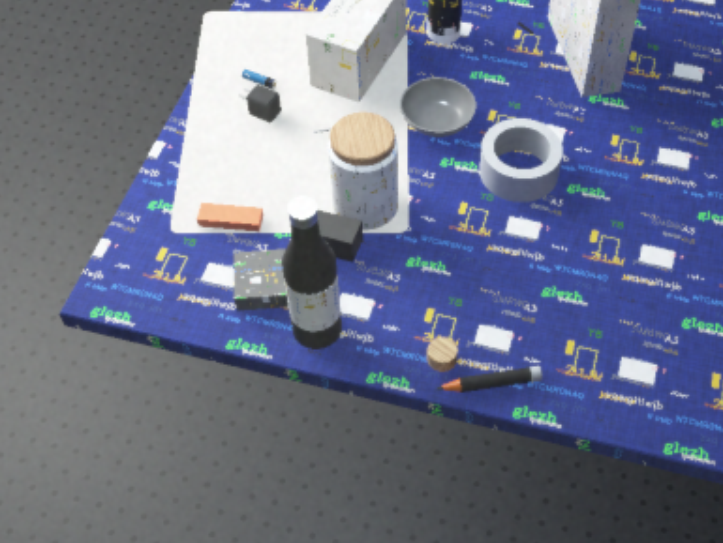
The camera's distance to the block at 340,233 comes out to one hundred thirty-three centimetres.
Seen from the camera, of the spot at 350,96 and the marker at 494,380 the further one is the spot at 350,96.
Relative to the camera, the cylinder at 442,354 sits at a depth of one hundred twenty-five centimetres.
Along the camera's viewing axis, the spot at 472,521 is one hundred ninety-one centimetres out.
